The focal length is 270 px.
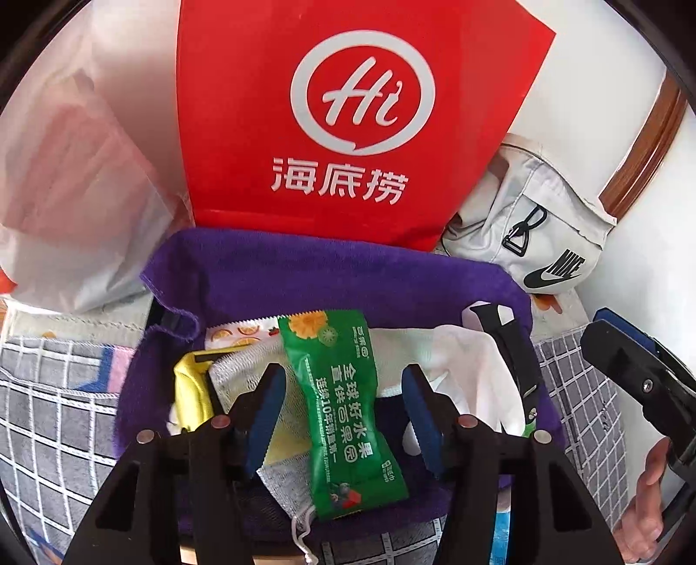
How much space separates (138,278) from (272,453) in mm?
162

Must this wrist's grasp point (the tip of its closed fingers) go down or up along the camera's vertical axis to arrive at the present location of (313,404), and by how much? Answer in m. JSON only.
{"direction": "down", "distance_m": 0.021}

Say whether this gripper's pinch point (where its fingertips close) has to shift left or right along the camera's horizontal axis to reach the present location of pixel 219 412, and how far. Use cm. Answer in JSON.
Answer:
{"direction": "left", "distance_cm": 6.3}

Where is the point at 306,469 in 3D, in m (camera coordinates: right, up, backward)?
(-0.020, -0.091, -0.124)

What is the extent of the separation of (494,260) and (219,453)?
0.970 ft

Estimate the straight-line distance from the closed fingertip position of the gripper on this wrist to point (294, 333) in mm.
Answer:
36

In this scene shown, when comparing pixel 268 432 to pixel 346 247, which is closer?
pixel 268 432

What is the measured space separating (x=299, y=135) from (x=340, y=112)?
0.094 feet

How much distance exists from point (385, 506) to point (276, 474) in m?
0.07

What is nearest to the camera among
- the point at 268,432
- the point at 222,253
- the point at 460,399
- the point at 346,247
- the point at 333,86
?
the point at 268,432

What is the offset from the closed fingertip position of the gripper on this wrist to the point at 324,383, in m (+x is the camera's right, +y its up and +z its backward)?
(-0.010, -0.010, -0.010)

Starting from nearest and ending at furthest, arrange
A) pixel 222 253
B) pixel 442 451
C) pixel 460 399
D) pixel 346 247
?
pixel 442 451
pixel 460 399
pixel 222 253
pixel 346 247

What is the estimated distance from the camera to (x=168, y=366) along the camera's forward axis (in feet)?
0.46

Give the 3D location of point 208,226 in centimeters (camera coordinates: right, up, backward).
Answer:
(-11.1, 6.2, -19.3)

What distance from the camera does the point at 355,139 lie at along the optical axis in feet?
0.48

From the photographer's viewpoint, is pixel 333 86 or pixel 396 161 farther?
pixel 396 161

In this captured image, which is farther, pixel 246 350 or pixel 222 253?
pixel 222 253

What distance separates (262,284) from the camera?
0.21 m

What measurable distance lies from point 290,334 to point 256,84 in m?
0.14

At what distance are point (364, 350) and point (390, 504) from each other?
9.8 centimetres

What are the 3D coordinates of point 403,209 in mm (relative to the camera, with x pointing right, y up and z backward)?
(48, 74, -201)

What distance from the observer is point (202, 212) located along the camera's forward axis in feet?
0.60

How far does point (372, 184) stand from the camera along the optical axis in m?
0.18

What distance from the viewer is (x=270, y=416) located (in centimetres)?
9.3

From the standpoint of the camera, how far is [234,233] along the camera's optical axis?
0.629 ft

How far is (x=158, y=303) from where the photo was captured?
15.0 cm

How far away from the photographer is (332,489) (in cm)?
12.0
